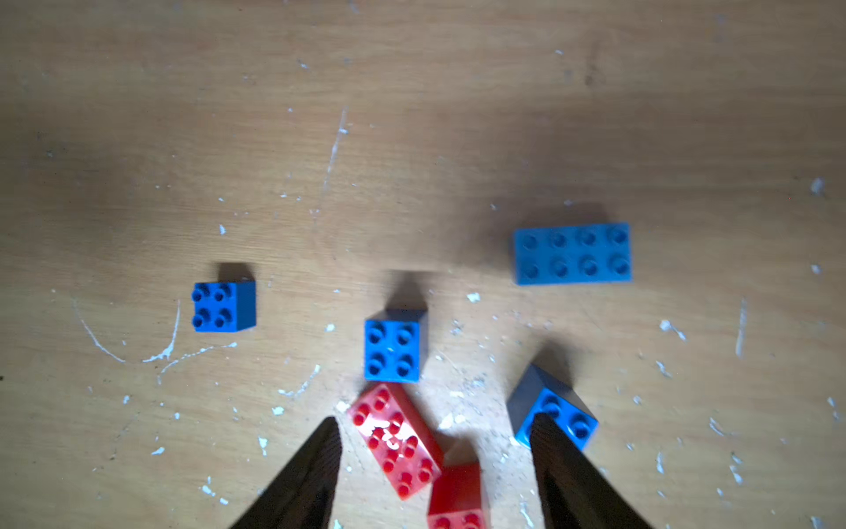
The true length of the dark blue brick near column 571, row 254, not its pixel size, is 63 mm.
The camera sees the dark blue brick near column 571, row 254 at a depth of 170 mm.
